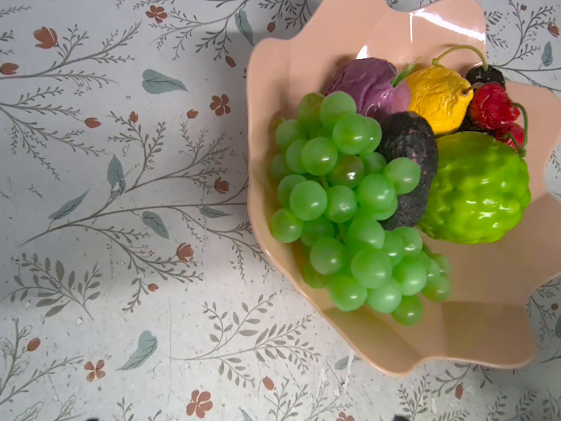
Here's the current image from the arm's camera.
Question: What's the distance to the lime-green ball at (x=477, y=189) from the camera position? Use inches. Round it.
Answer: 9

Question: what is distance between the lime-green ball at (x=477, y=189) and the avocado at (x=410, y=153)
Use inches. Round it.
Answer: 2

Question: how far apart the fruit bowl at (x=464, y=331) and pixel (x=176, y=99)
Use inches. Round it.
Answer: 10

Question: Depth estimate for pixel (x=518, y=314), please. Use inches. Round it.
Answer: 9

Question: Looking at this photo, would you say pixel (x=304, y=176) is nearer to the camera than the fruit bowl at (x=464, y=331)?
Answer: yep

Question: How far apart are pixel (x=107, y=368) and pixel (x=423, y=48) in real space, point to point? Use inches. Round it.
Answer: 12

